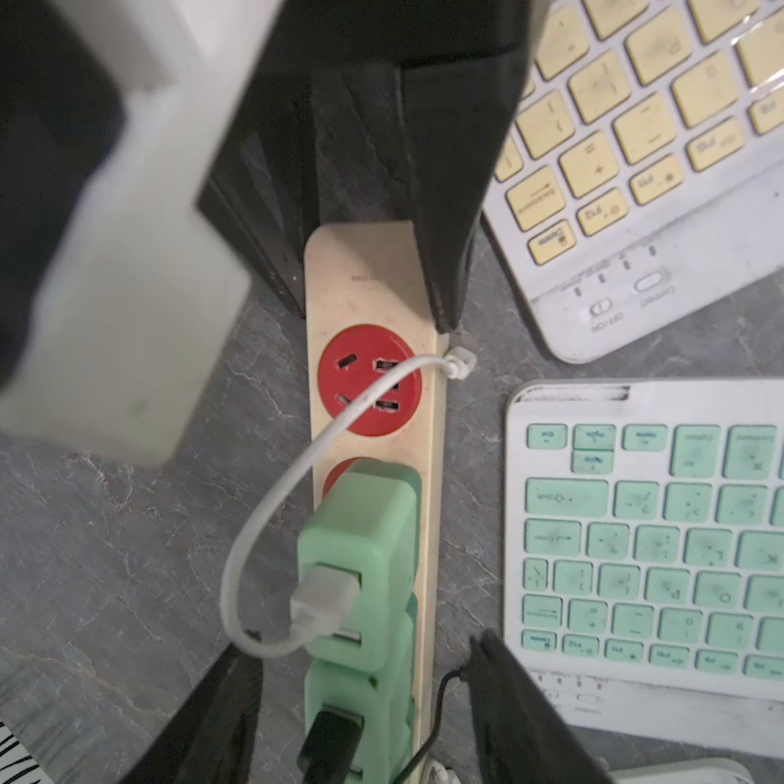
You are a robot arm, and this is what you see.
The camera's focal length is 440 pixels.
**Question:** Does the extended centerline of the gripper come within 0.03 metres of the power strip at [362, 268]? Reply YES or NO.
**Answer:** NO

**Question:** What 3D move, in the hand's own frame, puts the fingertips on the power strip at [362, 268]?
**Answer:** 0.002 metres left, then 0.059 metres up, then 0.080 metres forward

